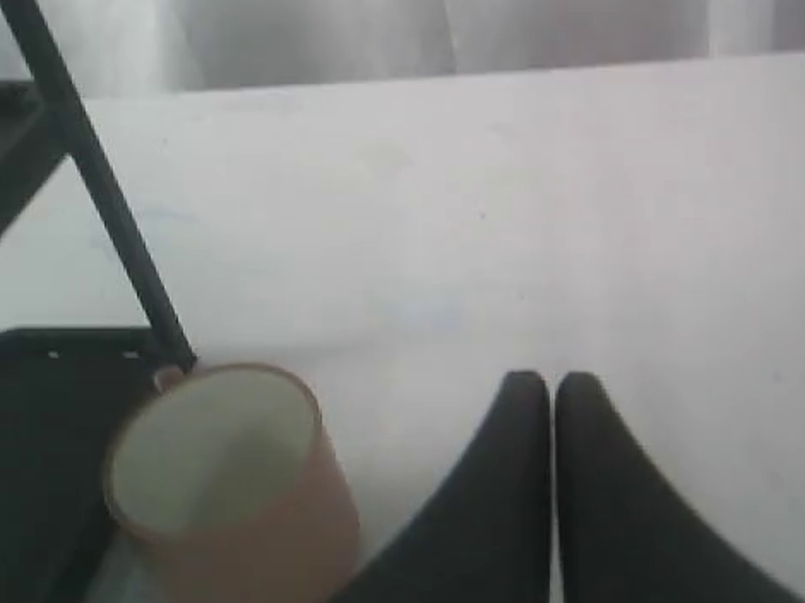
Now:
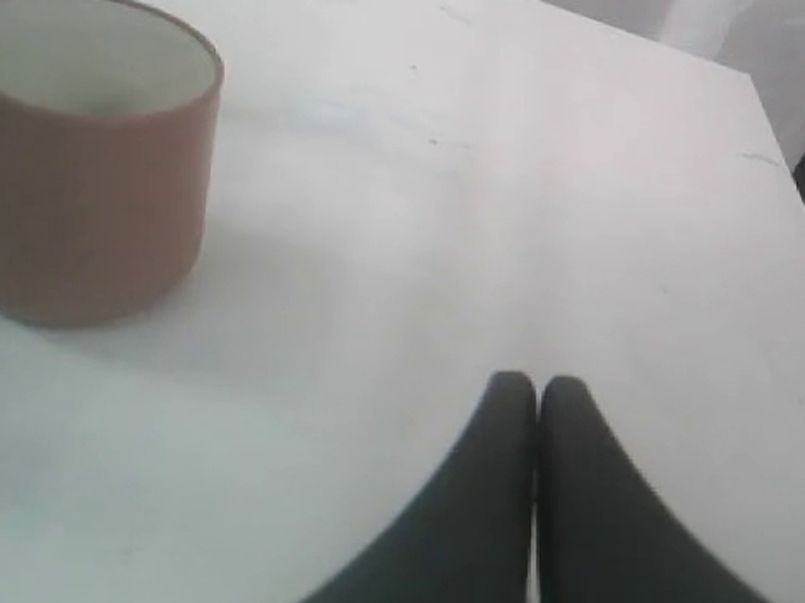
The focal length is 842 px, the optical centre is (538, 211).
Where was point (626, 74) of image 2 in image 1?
[680, 120]
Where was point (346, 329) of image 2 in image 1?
hidden
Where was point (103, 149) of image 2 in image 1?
[252, 545]
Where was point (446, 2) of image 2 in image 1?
[492, 115]
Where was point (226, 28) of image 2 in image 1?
[315, 246]
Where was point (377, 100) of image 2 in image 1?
[460, 268]
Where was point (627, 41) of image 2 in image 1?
[673, 75]
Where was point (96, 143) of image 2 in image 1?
[245, 544]
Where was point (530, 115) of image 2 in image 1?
[600, 219]
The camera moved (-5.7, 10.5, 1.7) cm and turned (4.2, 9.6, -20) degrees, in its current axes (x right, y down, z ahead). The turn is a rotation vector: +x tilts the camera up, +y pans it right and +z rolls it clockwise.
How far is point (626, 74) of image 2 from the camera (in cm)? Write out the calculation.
Same point in image 1: (680, 120)
Lens distortion: small
Corrected for the turn = (680, 120) rotated by (-4.2, -9.6, 20) degrees = (552, 211)
Shift in y = 211 - 74 = 137 px
Pixels from centre = 211 - 211 = 0 px
Depth = (focal length × move down - pixels from centre × move ahead) / shift = (842 × 10.5 - 0 × 1.7) / 137 = (8841 - 0) / 137 = 8841 / 137 = 64.5 cm
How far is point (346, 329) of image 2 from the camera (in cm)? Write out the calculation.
Same point in image 1: hidden, so can't triangulate
Estimated depth ≈ 34.0 cm
